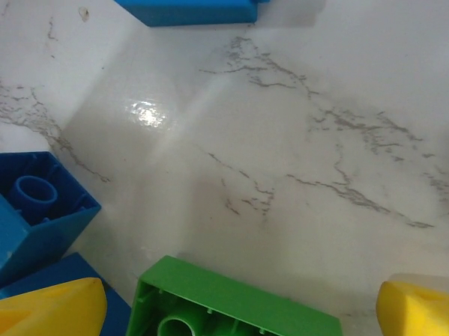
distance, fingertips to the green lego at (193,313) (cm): 1.8
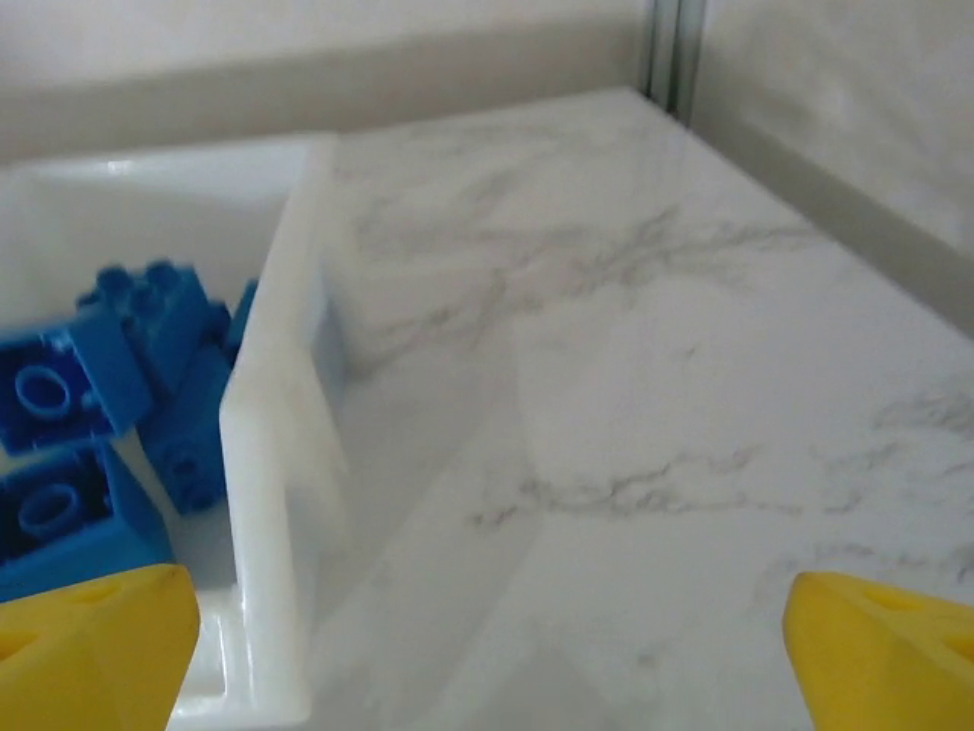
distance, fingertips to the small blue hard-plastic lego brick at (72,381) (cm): 13.1
